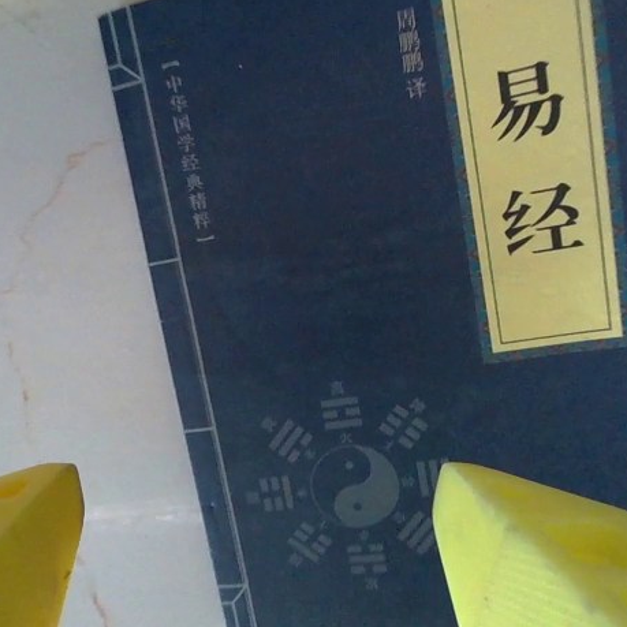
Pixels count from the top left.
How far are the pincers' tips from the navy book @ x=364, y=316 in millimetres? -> approx 63 mm
